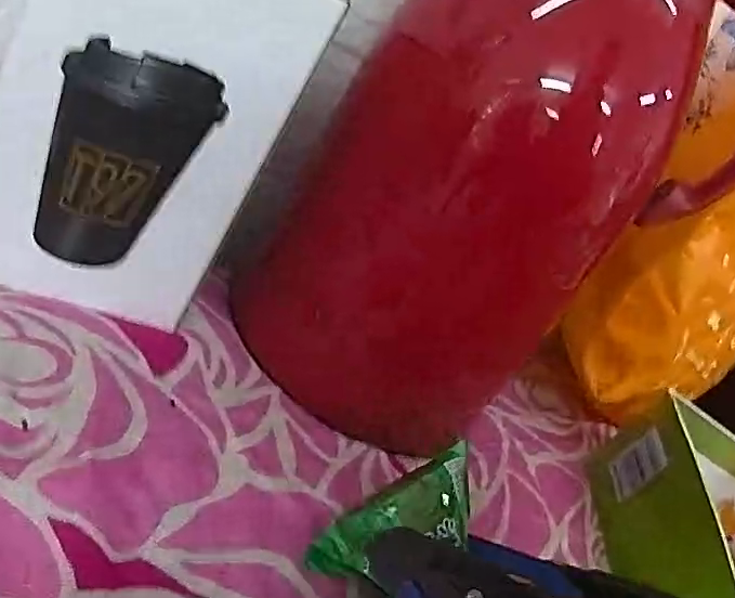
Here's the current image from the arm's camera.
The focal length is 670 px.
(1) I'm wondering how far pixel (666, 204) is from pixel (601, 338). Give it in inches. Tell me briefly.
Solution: Best guess: 3.8 in.
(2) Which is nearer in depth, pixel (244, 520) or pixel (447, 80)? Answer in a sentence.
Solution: It looks like pixel (244, 520) is nearer.
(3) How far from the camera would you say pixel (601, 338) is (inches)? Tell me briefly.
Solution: Maybe 13.5 in.
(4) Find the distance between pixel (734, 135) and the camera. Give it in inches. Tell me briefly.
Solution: 12.2 in from the camera.
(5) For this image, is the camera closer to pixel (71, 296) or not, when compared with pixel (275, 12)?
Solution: No.
